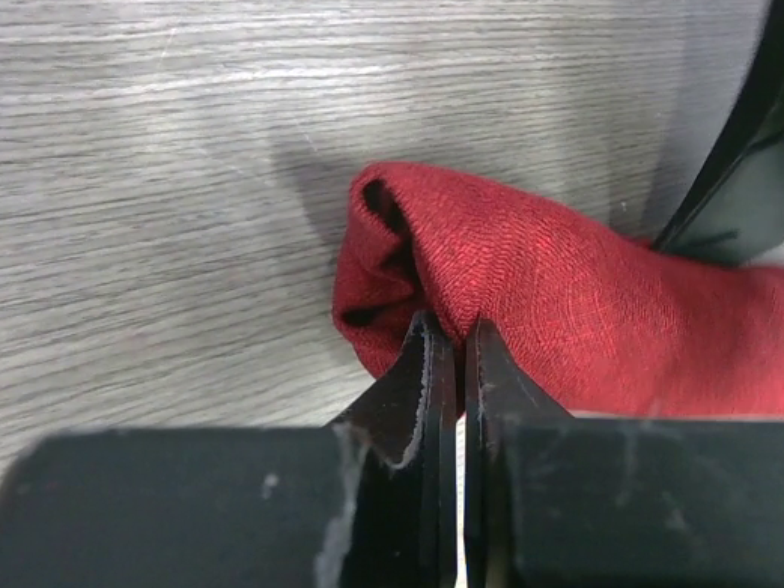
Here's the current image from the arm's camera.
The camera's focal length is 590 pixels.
Moving straight along its axis, the tool tip reaches the level of the cloth at 625,328 after 1 centimeter.
Measured sideways from the fingers, the position of the cloth at 625,328 is 5 centimeters to the right.
